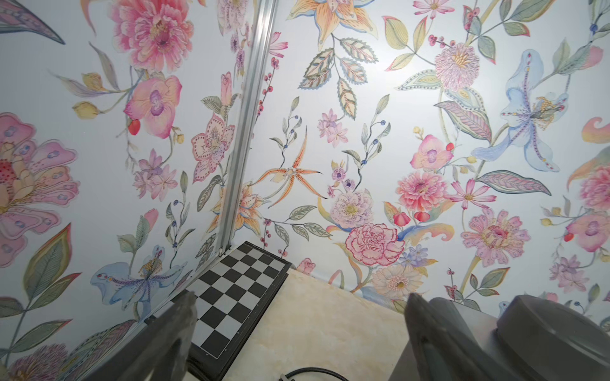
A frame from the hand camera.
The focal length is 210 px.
Query: Someone directly in front of the camera, looking back at it, wants to face the dark round lid. Should they turn left or right? Return JSON.
Result: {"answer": "left"}
Query: If someone wants to set a spoon beside the dark round lid on the side opposite the gripper, which side, right or left, in the camera's view should they use? Return JSON.
Result: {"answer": "right"}
